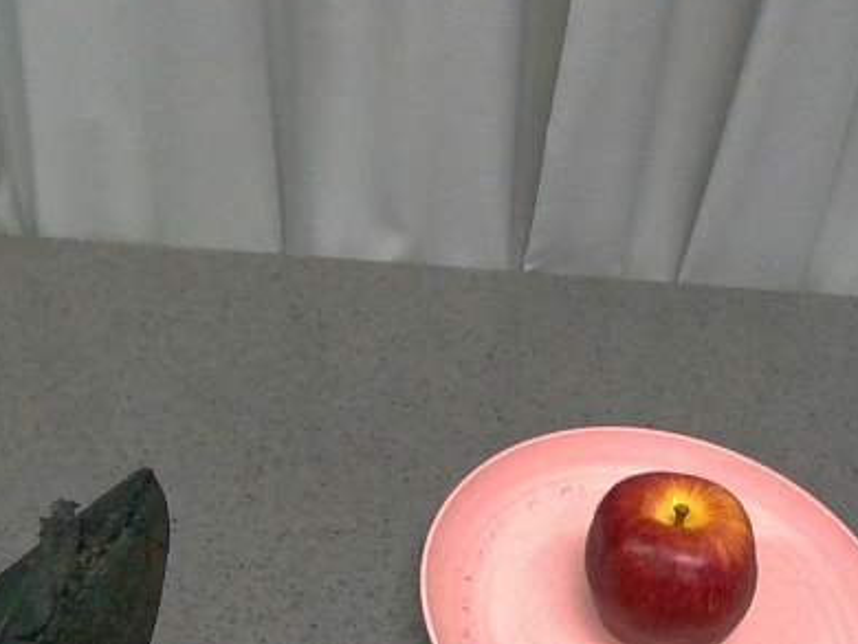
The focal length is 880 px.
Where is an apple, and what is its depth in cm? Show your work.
Location: (672, 550)
Edges: (586, 567), (755, 567)
Span in pixels = 755 − 586 = 169 px
Physical span ≈ 7.2 cm
Distance = focal length × physical span ÷ span in pixels = 880 × 7.2 ÷ 169 = 37.5 cm
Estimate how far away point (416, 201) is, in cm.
70.4
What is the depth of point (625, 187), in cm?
68.2
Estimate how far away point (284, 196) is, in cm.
71.9
